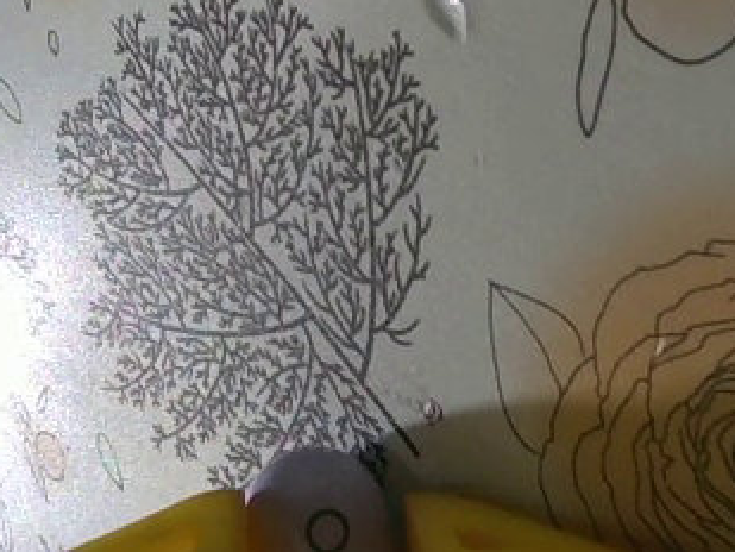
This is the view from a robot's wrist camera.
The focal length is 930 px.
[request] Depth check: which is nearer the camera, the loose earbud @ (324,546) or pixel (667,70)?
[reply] pixel (667,70)
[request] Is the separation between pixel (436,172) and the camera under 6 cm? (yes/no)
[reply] no
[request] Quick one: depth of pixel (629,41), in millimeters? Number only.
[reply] 73
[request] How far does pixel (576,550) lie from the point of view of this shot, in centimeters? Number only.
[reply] 8.0
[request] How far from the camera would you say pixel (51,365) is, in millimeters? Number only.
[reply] 131
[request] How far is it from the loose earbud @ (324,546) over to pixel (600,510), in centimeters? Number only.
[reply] 2.7
